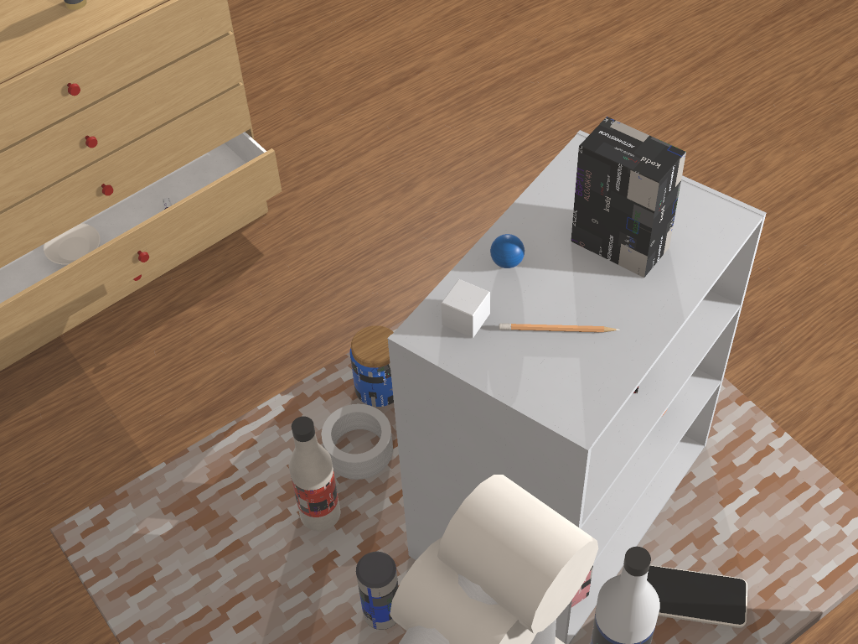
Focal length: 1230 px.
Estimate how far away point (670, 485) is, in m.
1.822
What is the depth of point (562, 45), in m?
3.830
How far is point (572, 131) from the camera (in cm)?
358.7
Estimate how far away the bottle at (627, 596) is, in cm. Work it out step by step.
Physical size ≈ 7.2 cm
Edges: (599, 592), (658, 602)
Size in the image = sqrt((658 - 599)^2 + (602 - 592)^2) = 60 px
Depth = focal length * physical size / size in the image = 1230 * 7.2 / 60 = 147.6 cm
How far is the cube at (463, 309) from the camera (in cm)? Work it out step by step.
Physical size ≈ 5.4 cm
Edges: (455, 330), (475, 285)
Size in the image = sqrt((475 - 455)^2 + (330 - 285)^2) = 49 px
Depth = focal length * physical size / size in the image = 1230 * 5.4 / 49 = 135.6 cm
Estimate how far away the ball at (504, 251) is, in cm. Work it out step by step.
Physical size ≈ 3.8 cm
Edges: (490, 251), (524, 251)
Size in the image = 524 - 490 = 34 px
Depth = focal length * physical size / size in the image = 1230 * 3.8 / 34 = 137.5 cm
